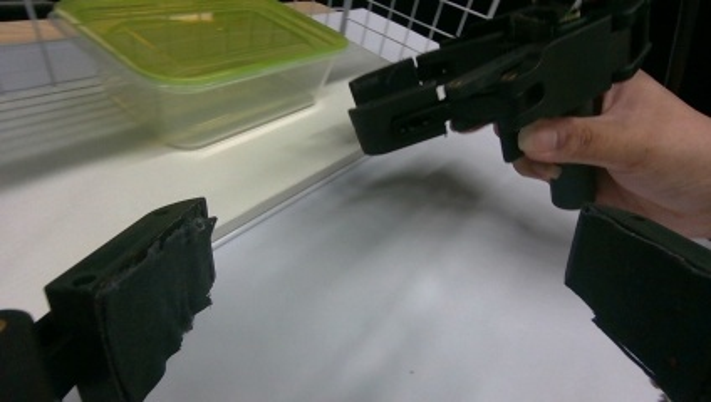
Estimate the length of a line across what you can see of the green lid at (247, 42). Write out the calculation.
Physical span ≈ 14.5 cm
Edges: (98, 42), (346, 42)
Span in pixels = 346 - 98 = 248 px
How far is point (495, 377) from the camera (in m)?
0.169
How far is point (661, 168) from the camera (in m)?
0.179
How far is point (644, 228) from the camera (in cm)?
7.4
